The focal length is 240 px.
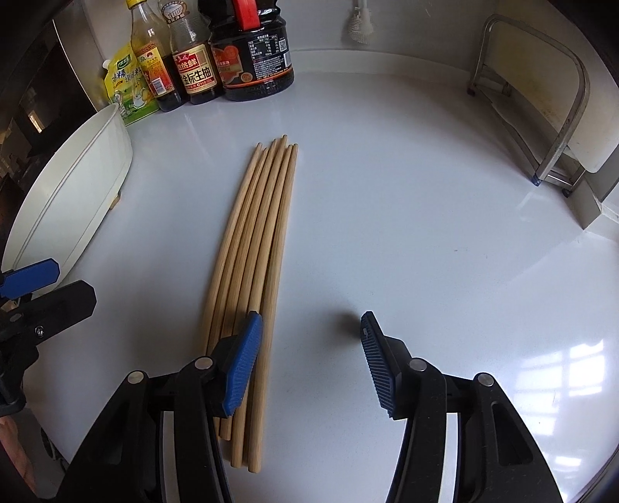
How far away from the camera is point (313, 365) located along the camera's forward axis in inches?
4.60

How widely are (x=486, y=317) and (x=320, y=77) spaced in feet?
1.152

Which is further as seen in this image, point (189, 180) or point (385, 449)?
point (189, 180)

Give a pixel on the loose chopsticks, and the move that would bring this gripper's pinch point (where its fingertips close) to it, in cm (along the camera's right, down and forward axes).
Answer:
(255, 248), offset (-3.5, -4.6, 1.6)

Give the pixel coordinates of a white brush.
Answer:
(360,23)

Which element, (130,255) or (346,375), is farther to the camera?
(130,255)

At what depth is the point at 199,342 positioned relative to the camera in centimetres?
12.5

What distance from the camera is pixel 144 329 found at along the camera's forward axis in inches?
5.17

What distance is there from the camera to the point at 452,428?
9.1 cm

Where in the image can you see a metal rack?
(568,131)

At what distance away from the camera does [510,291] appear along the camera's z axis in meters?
0.120

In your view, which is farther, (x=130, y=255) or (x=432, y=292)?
(x=130, y=255)

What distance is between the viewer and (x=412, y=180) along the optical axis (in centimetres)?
16.4

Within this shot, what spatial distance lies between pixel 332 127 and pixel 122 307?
242mm

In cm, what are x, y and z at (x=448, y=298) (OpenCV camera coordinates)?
(8.2, 2.1, 12.4)

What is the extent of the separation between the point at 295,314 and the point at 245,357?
0.148 ft

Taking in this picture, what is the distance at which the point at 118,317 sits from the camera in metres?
0.137

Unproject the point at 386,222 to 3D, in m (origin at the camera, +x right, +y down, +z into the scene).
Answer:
(0.050, -0.027, 0.150)

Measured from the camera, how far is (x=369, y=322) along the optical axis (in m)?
0.107

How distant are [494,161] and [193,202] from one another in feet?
0.952
